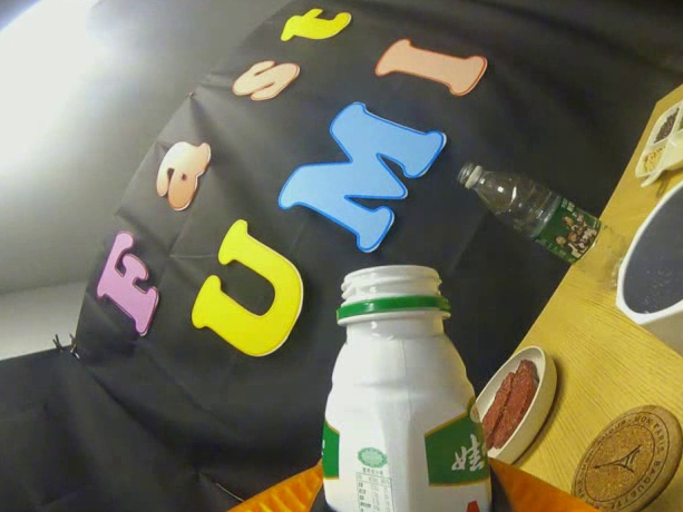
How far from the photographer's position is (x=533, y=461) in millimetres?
245

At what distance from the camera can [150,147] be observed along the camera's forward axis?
3.504 ft

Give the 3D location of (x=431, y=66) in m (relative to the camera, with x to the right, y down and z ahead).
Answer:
(0.186, -0.557, 0.782)

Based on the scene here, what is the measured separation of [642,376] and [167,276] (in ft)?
3.49

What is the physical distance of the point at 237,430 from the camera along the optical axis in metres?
0.82

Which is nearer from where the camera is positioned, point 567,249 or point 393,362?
point 393,362

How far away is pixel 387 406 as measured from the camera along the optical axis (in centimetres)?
8.9

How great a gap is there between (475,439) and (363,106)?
88.2 centimetres

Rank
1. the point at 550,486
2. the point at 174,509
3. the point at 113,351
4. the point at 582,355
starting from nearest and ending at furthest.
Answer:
the point at 550,486 < the point at 582,355 < the point at 174,509 < the point at 113,351

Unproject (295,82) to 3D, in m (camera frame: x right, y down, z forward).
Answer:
(-0.151, -0.550, 0.903)

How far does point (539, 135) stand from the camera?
26.71 inches

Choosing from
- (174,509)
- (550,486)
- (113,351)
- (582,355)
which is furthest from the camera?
(113,351)

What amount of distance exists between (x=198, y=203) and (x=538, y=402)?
3.110 feet

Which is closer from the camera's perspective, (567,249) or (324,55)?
(567,249)

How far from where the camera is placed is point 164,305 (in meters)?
0.96

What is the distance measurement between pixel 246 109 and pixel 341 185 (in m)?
0.43

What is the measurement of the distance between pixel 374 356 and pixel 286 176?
2.696ft

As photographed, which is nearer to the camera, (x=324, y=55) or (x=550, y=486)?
(x=550, y=486)

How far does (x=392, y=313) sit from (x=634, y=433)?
0.21 m

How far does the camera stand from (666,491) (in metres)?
0.09

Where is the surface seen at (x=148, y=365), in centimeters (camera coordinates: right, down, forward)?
(-60.3, 33.7, 95.5)

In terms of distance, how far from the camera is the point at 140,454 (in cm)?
81.3

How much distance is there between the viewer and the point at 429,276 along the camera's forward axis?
0.363 feet
